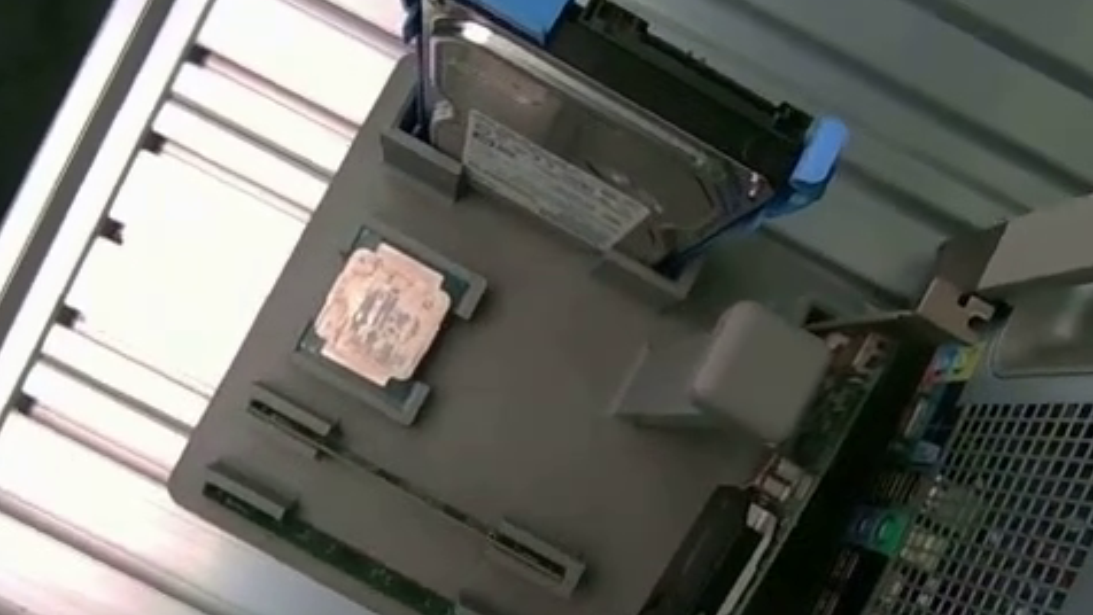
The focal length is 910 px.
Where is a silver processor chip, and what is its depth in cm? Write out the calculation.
Location: (384, 310)
Endpoints: (353, 370), (412, 258)
Size in the image = √((412 − 353)² + (370 − 258)²) = 127 px
Real size ≈ 4.9 cm
Depth = focal length × real size / size in the image = 910 × 4.9 / 127 = 35.1 cm
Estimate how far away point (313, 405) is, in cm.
36.2
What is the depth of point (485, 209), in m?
0.363
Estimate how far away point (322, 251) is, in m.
0.363
